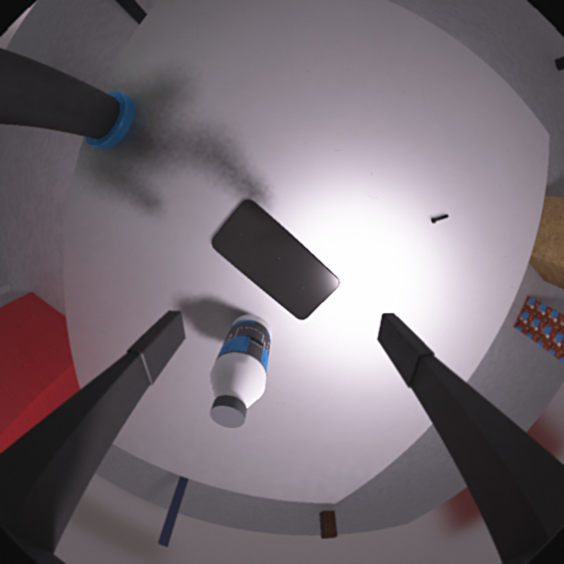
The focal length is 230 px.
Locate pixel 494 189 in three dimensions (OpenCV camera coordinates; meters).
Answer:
(0.329, -0.143, 0.232)

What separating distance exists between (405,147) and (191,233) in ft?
0.953

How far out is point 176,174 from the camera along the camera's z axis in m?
0.247

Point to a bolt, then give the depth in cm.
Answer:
(439, 219), 24.8 cm

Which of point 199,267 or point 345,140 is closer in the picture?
point 345,140

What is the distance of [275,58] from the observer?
19.8 centimetres

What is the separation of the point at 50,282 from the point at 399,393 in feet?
6.030

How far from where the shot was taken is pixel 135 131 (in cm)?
22.6

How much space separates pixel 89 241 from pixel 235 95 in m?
0.301

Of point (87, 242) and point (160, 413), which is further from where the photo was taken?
point (160, 413)

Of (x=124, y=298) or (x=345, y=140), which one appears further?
(x=124, y=298)

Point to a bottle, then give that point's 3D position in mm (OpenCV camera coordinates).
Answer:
(240, 370), at (-38, 79, 196)

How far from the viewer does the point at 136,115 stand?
218 mm

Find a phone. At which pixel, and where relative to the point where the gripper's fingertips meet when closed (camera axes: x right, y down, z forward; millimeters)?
(275, 260), offset (-7, -47, 159)

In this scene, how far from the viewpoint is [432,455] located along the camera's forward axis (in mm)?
1403

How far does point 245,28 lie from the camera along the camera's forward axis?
0.585 ft

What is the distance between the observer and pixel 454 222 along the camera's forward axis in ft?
0.830

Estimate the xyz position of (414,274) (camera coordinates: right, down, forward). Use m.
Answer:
(0.178, -0.010, 0.277)

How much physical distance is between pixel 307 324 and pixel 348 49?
385mm

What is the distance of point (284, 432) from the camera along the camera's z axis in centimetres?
37.2
